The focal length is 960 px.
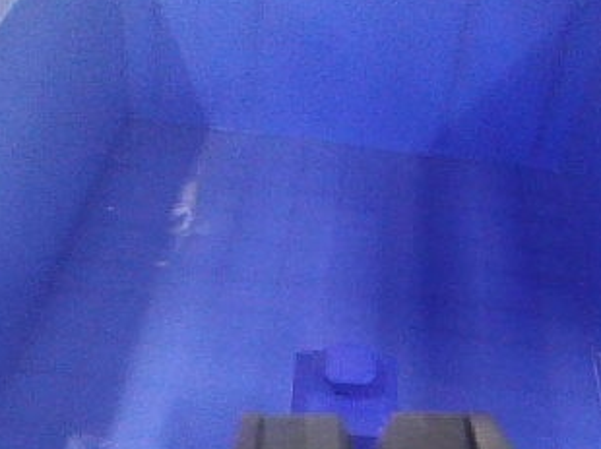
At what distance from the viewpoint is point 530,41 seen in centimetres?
60.6

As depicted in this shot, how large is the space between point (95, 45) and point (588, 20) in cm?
30.3

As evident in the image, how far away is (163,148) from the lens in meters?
0.65

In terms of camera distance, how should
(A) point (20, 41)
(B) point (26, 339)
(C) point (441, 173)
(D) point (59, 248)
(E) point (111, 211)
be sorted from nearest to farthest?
(A) point (20, 41) → (B) point (26, 339) → (D) point (59, 248) → (E) point (111, 211) → (C) point (441, 173)

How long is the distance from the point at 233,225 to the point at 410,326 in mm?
132

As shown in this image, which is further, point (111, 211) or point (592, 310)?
point (111, 211)

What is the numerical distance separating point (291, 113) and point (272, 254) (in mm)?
129

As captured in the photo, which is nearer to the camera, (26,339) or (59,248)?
(26,339)

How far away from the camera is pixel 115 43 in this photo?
621mm

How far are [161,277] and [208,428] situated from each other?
11.5 centimetres

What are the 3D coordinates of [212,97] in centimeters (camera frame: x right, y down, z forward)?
(-6.0, -8.7, 66.0)

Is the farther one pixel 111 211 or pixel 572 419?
pixel 111 211

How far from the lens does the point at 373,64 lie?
63.1cm

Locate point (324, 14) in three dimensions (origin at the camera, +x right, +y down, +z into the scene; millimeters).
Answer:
(16, -136, 616)

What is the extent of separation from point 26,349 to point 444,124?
31.0cm

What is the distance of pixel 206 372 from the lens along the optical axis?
1.621ft

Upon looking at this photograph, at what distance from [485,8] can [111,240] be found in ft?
0.89

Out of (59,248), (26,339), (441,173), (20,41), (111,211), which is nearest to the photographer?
(20,41)

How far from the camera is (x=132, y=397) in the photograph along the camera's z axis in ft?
1.57

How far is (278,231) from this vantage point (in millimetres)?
591

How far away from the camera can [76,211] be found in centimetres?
57.2

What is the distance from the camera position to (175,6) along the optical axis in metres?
0.63

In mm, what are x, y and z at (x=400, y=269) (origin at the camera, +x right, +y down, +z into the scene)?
(60, 27, 569)
